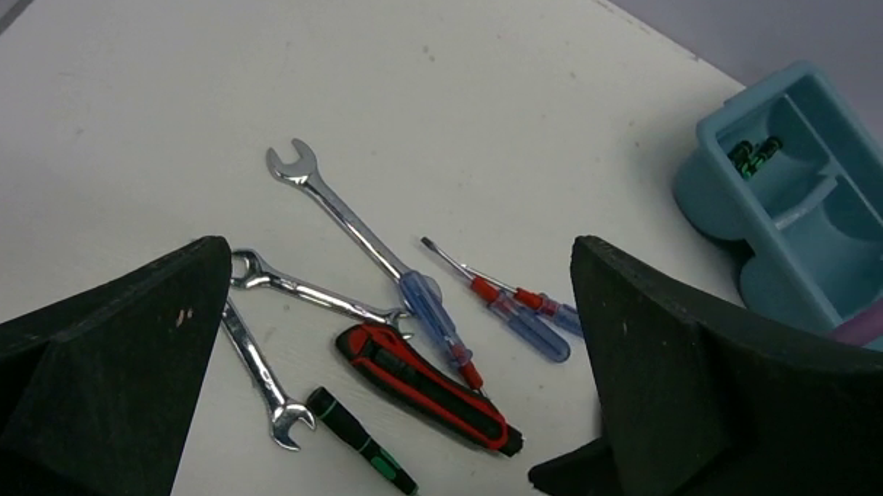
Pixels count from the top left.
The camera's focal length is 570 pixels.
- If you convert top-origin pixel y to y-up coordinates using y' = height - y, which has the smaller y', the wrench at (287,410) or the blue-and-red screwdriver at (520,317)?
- The wrench.
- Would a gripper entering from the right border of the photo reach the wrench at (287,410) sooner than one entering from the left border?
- No.
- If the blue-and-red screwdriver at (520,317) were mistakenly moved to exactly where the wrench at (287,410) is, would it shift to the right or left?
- Left.
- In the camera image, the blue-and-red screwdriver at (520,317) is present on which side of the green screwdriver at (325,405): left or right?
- Right.
